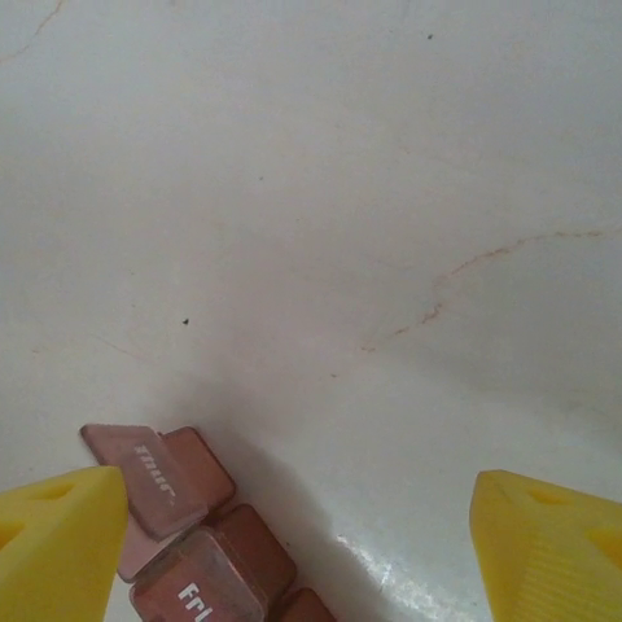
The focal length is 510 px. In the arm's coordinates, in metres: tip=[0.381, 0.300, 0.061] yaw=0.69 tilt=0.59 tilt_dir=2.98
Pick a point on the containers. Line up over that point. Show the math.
Containers: at (210, 570)
Where the gripper would land: (366, 433)
Gap right in the image ≈ -0.033 m
Gap up in the image ≈ -0.034 m
Image right, in the arm's axes = (cos(yaw), sin(yaw)) = (cos(0.69), sin(0.69)) = (0.771, 0.637)
Image up, in the arm's axes = (-sin(yaw), cos(yaw)) = (-0.637, 0.771)
Move = gap right × image right + gap up × image up = -0.033 × (0.771, 0.637) + (-0.034) × (-0.637, 0.771) = (-0.004, -0.047) m
Goal = tip + move = (0.381, 0.300) + (-0.004, -0.047) = (0.377, 0.253) m
Distance to move = √((-0.004)² + (-0.047)²) = 0.047 m
Already lined up (within 0.02 m)? 0.047 ≥ 0.02, so no
